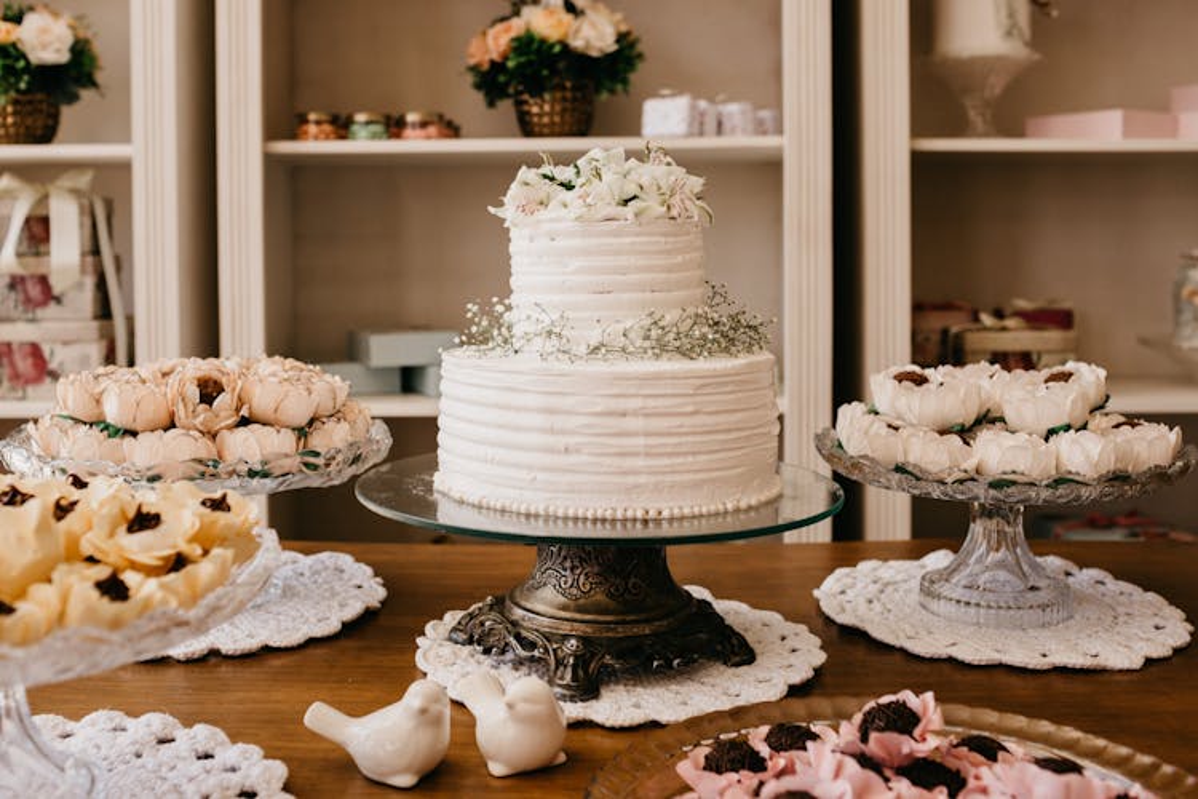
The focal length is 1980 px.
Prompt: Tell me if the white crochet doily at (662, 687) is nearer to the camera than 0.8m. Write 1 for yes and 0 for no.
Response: 0

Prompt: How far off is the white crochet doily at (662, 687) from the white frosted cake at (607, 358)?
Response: 0.24m

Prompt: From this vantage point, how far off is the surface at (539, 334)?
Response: 1.48m

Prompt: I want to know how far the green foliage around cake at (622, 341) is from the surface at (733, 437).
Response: 0.11m

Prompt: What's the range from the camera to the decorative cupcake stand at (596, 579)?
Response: 1.44m

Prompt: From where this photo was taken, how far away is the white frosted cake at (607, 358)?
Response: 1.45m

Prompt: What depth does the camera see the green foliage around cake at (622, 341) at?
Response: 1.46m

